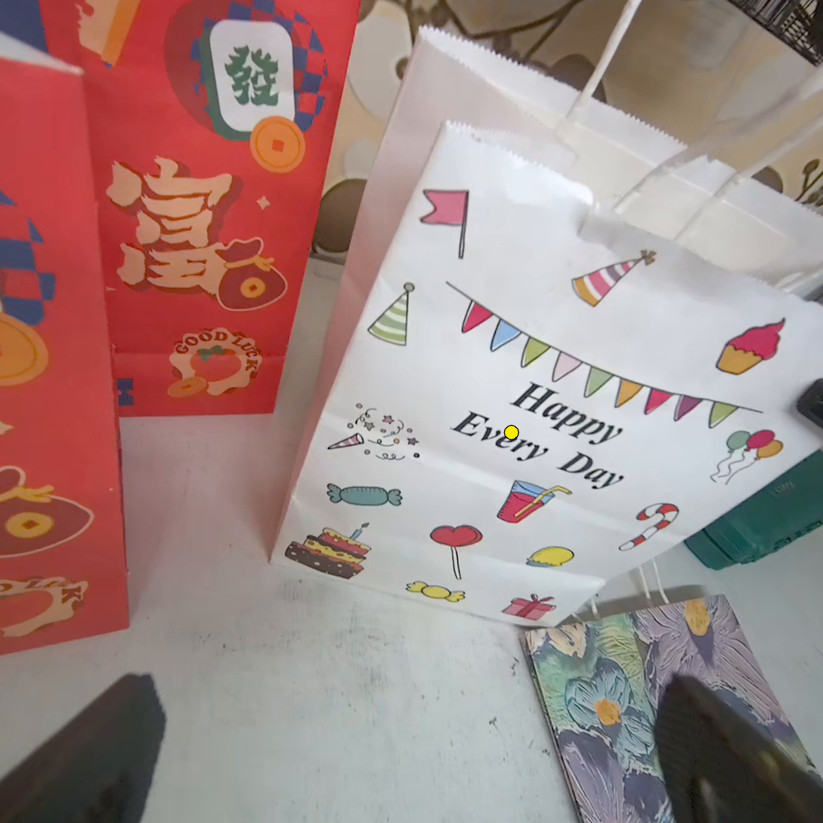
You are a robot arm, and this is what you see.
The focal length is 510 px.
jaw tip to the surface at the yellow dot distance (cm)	15.7
